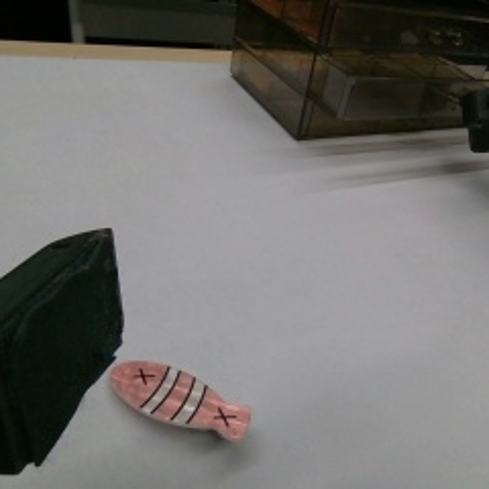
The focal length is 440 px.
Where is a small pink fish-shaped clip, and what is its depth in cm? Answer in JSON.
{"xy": [161, 392], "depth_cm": 15.8}
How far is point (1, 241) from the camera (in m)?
0.202
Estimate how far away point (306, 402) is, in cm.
17.4
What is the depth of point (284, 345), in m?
0.193
